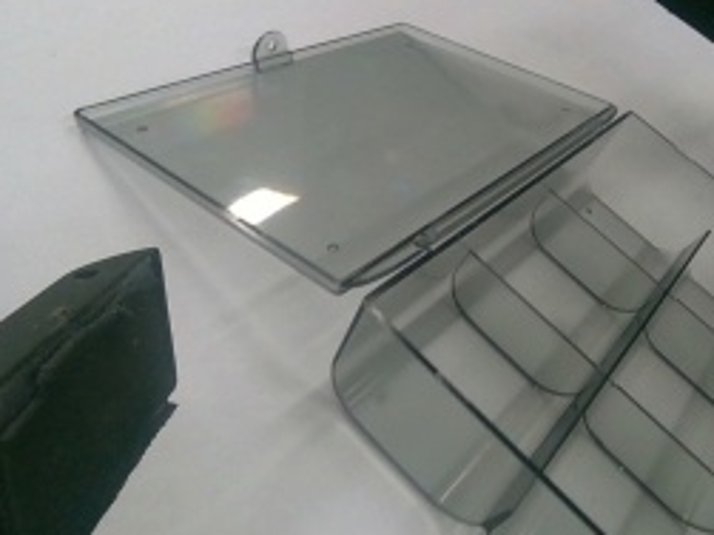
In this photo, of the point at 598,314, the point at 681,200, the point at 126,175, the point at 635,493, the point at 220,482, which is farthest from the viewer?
the point at 681,200

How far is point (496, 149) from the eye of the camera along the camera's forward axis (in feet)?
0.939

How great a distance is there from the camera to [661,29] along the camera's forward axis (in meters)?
0.469

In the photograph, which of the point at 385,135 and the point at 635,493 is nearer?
the point at 635,493

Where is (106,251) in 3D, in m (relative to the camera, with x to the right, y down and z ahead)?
(-0.074, -0.005, 0.190)

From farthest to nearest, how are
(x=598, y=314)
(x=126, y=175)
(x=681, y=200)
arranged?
(x=681, y=200)
(x=598, y=314)
(x=126, y=175)

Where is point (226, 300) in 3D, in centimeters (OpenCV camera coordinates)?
(-3.9, 1.0, 19.2)

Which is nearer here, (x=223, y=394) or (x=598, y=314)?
(x=223, y=394)

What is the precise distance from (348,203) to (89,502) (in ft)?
0.565

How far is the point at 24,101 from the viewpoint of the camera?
0.216 m

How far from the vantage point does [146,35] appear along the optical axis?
258 millimetres

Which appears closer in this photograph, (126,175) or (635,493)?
(635,493)

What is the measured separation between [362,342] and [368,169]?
109 millimetres

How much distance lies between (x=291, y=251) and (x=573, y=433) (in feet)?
0.361

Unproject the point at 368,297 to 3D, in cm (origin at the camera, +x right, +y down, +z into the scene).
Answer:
(0.3, 0.7, 15.1)

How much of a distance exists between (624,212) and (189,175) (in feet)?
0.650

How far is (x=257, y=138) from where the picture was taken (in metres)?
0.241

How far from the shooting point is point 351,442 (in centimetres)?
17.6

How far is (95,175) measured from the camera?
0.207 metres

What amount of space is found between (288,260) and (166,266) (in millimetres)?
38

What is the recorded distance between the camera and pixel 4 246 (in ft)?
0.594

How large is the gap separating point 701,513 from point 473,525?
0.264 feet

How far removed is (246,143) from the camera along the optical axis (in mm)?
237
